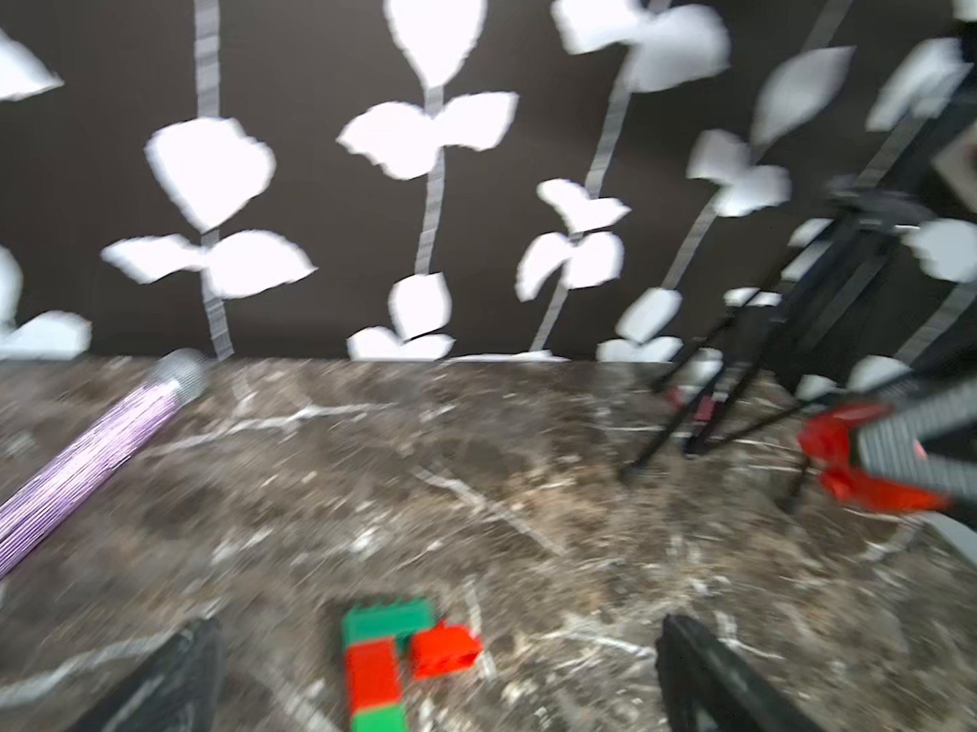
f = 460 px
Suppose you stand behind the camera facing the same way. Which shoulder, left or right, is the microphone closer to?
Left.
Which side edge, left or right, could the microphone reach only after the longer sideways trip?
Right.
